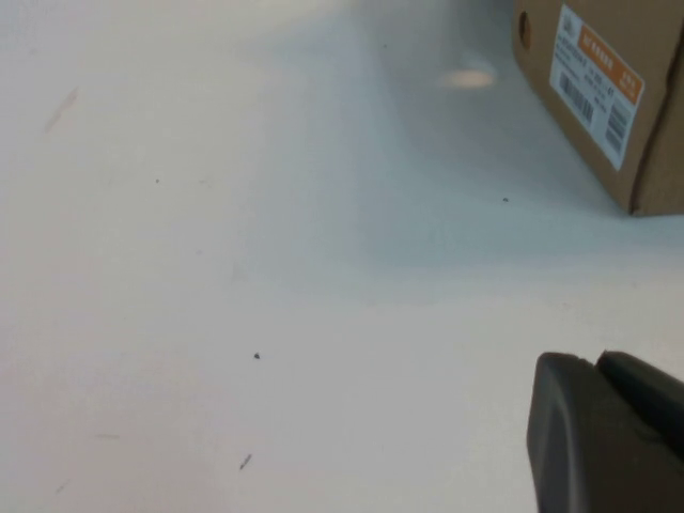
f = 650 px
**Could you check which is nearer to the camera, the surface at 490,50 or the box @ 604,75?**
the box @ 604,75

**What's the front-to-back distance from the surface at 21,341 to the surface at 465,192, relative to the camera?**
roughly 70 mm

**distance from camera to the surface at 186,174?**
roughly 391 mm

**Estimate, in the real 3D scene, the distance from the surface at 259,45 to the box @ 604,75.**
roughly 282 mm

